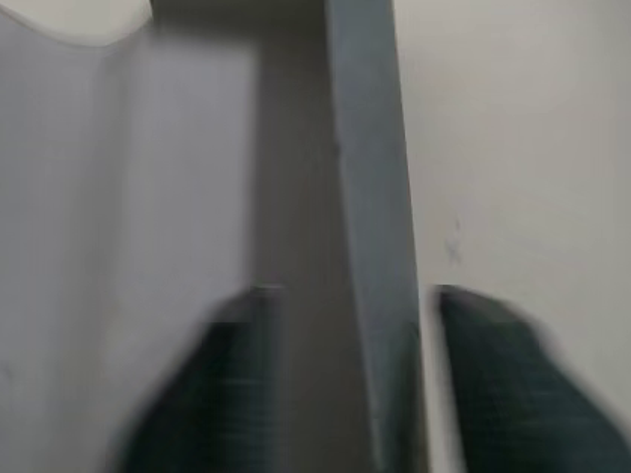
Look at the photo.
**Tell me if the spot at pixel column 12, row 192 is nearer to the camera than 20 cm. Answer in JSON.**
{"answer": true}

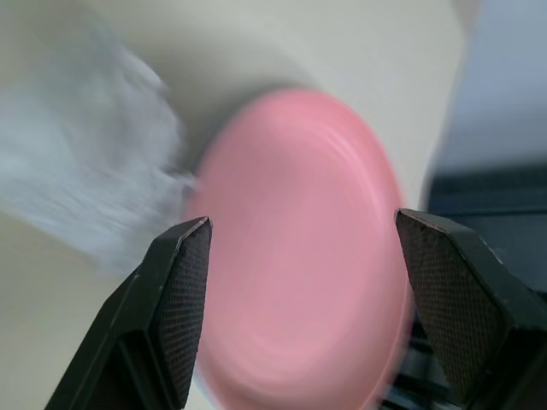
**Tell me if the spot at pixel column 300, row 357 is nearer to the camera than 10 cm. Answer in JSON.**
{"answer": false}

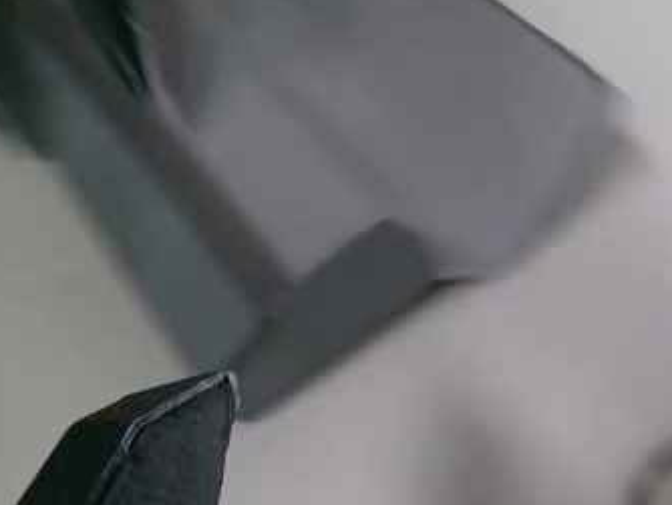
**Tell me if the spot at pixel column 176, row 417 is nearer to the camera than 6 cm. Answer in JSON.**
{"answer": false}

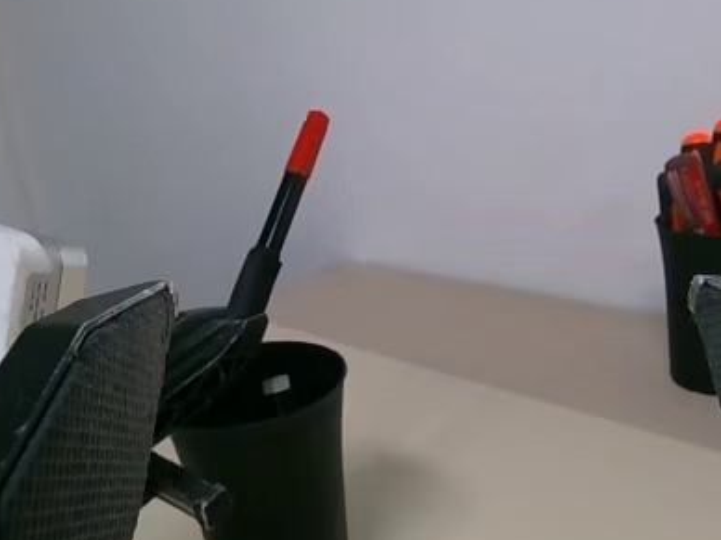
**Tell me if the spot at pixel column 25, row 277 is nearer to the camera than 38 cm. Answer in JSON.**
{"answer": true}

